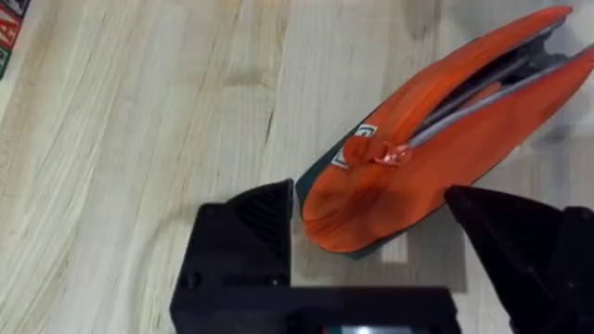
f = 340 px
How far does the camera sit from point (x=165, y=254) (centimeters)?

It's roughly 26.6 cm from the lens.

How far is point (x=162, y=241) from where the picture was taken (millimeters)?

Approximately 268 mm.

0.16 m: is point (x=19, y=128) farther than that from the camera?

Yes

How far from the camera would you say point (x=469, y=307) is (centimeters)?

That's 25.5 cm.

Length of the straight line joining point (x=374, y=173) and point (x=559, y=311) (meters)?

Roughly 0.096 m in a straight line.

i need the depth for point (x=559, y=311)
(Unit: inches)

It's 5.1 in away.

